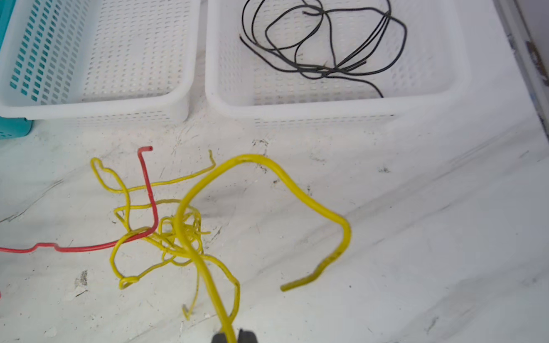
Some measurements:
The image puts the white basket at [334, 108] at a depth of 11.6 in.
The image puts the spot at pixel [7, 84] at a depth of 12.5 in.
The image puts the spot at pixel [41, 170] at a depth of 14.9 in.
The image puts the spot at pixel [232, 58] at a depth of 14.8 in.
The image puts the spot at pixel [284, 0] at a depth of 18.5 in.
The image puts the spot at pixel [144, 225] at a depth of 13.9 in.
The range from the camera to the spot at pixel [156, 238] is 13.6 in.
